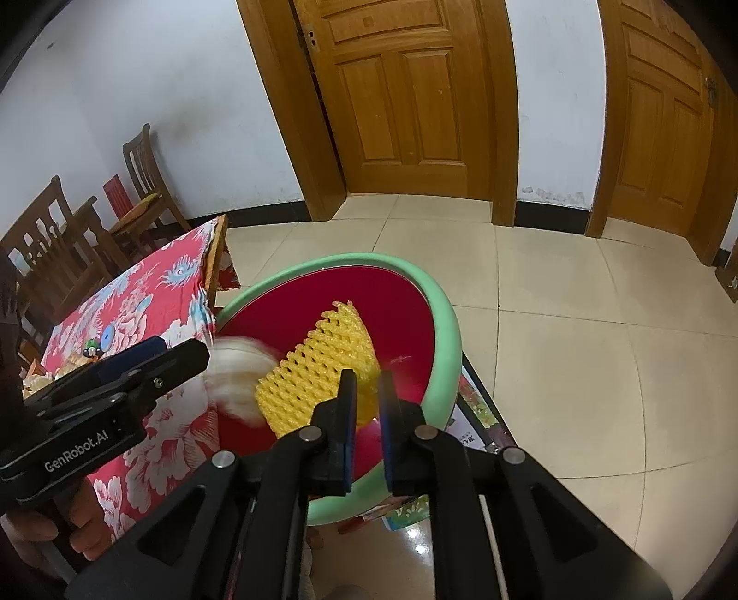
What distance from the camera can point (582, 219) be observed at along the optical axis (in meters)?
0.907

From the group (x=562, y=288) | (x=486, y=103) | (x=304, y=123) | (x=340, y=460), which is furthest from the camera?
(x=304, y=123)

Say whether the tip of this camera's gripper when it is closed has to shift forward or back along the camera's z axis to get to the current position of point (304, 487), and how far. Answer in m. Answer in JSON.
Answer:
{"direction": "back", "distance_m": 0.067}

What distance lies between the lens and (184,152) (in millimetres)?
1256

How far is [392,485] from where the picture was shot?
2.55 inches

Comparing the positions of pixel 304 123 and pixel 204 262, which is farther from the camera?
pixel 304 123

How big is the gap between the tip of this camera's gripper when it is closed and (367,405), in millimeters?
13

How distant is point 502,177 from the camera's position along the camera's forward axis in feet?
3.057

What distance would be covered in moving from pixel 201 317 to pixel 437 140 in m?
1.268

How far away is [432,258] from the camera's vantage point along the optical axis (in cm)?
104.5

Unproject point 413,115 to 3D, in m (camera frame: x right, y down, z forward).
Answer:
(0.213, -0.859, 1.061)

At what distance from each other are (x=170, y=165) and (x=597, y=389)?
7.738 ft

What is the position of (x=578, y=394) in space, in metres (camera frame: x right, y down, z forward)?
(0.575, 0.240, 0.585)

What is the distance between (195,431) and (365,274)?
203 millimetres

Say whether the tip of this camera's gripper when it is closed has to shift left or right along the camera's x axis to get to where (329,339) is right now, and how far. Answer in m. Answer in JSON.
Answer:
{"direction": "left", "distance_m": 0.020}

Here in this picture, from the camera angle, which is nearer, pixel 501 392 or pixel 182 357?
pixel 182 357

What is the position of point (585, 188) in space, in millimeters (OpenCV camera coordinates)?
(876, -473, 813)

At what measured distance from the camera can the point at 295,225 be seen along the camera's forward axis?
1.437m

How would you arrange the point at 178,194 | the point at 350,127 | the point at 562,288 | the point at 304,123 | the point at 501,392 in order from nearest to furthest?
the point at 501,392, the point at 562,288, the point at 304,123, the point at 350,127, the point at 178,194

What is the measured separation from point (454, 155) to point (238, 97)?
1056 mm

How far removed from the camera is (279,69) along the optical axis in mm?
837

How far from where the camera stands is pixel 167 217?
168.7 cm

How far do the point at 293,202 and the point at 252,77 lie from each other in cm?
69.7

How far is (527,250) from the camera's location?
0.966 metres

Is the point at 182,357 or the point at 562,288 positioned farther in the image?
the point at 562,288

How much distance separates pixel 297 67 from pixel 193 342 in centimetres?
136.7

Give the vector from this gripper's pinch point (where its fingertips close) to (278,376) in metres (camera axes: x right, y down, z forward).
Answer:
(-0.049, 0.002, 0.016)
